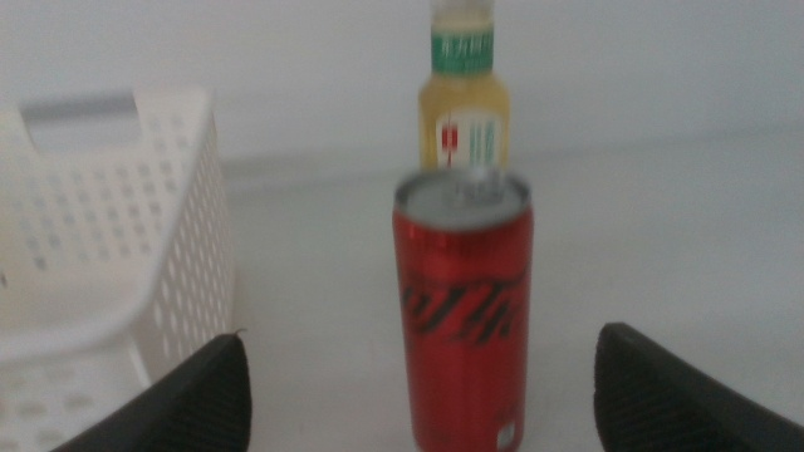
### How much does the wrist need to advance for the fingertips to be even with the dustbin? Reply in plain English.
28.9 cm forward.

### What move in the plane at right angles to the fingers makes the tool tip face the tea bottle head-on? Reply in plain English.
3.4 cm to the right and 0.6 cm up should do it.

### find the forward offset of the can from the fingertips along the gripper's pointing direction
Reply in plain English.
9.2 cm ahead.

